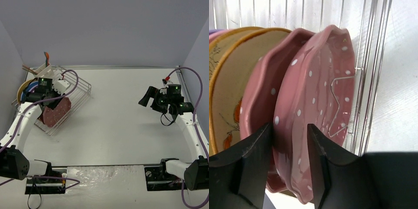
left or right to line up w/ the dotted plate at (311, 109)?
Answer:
Right
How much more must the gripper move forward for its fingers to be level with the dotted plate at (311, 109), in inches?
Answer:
Roughly 0.9 in
